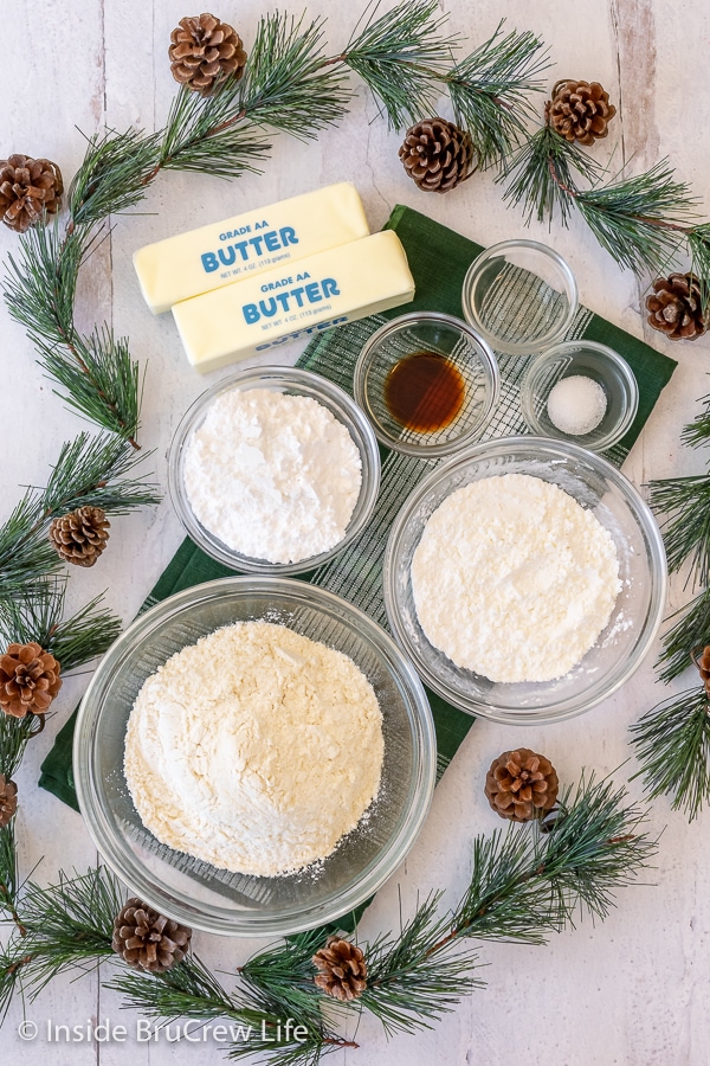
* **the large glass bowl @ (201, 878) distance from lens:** 572 mm
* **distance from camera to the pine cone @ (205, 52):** 576 mm
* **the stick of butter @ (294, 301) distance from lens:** 581 mm
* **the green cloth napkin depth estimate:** 597 mm
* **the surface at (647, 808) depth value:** 604 mm
